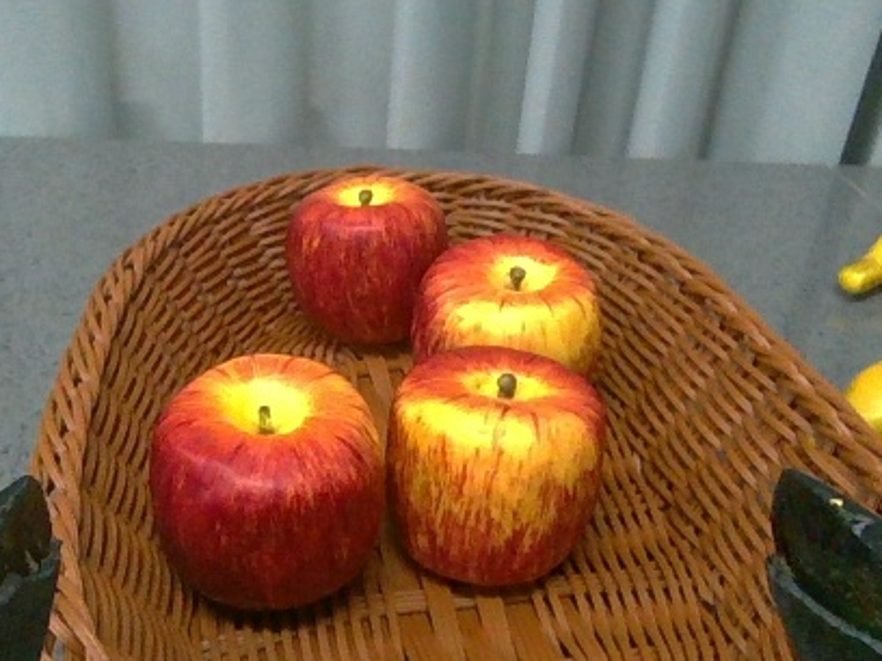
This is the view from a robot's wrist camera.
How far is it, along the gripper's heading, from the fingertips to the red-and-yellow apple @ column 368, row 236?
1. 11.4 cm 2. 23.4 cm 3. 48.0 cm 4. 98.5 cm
2. 23.4 cm
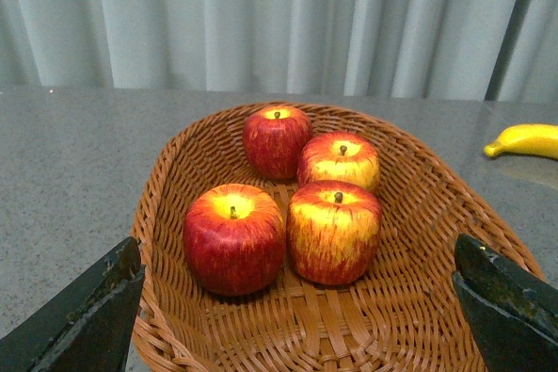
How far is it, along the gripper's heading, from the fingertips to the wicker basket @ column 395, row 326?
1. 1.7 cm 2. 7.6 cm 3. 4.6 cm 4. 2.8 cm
2. 7.6 cm
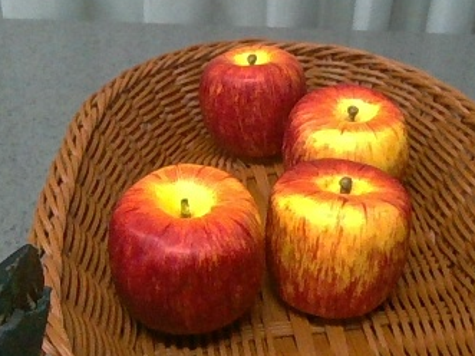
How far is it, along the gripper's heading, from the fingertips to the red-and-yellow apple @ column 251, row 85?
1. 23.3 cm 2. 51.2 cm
1. 23.3 cm
